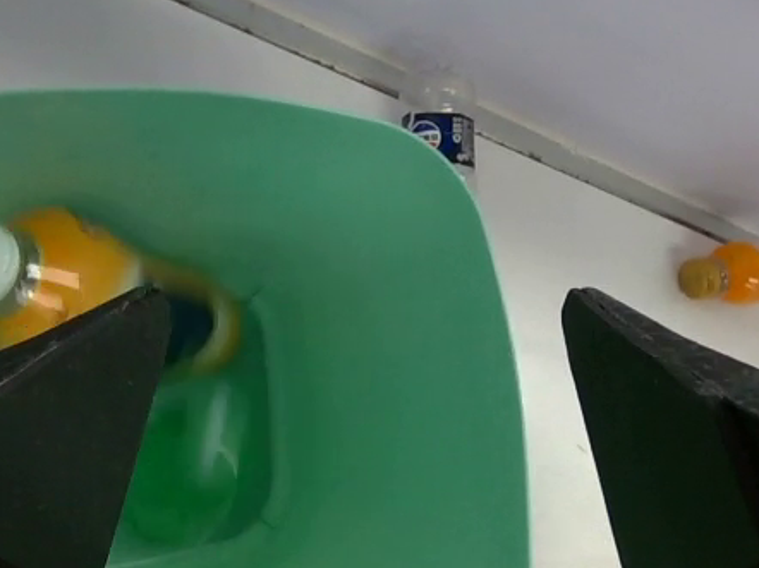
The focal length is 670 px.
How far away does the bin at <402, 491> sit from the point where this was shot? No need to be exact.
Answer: 11 inches
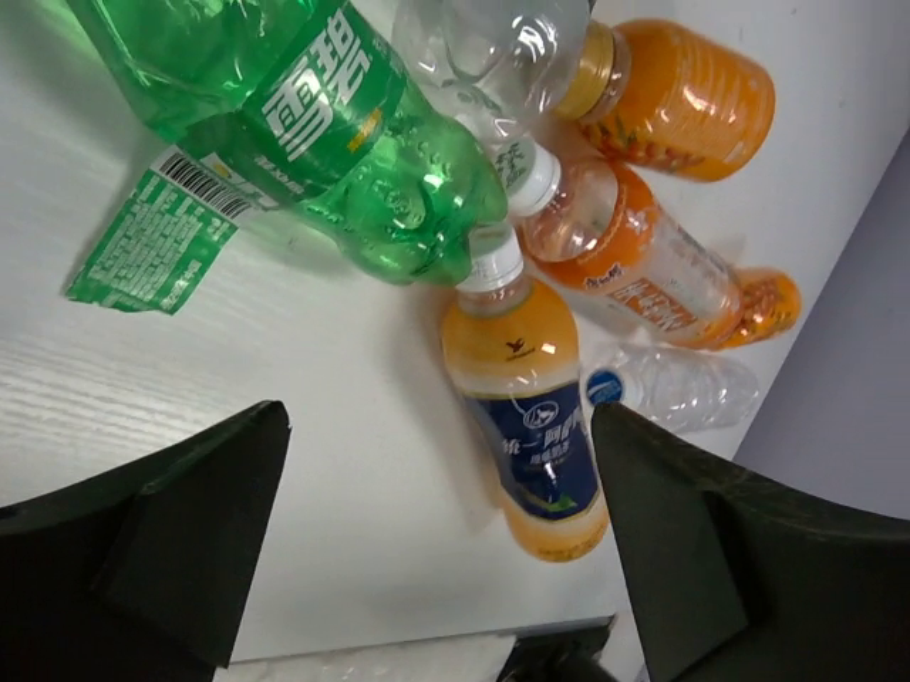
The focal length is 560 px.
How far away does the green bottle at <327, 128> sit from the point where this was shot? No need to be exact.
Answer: 5 inches
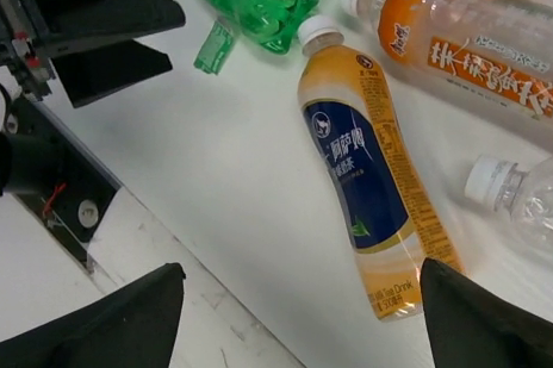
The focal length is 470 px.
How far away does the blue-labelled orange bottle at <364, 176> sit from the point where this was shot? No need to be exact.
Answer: 12 inches
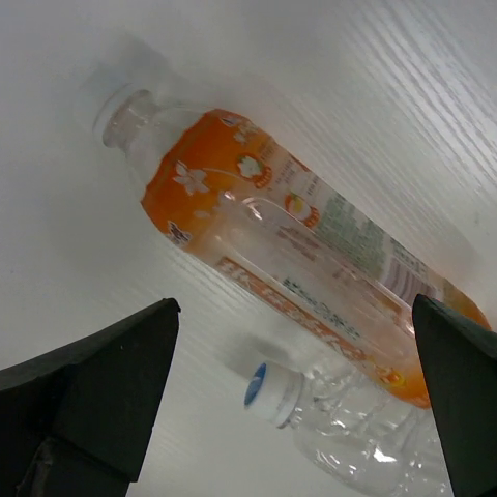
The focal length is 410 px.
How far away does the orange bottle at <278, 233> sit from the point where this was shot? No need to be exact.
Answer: 7 inches
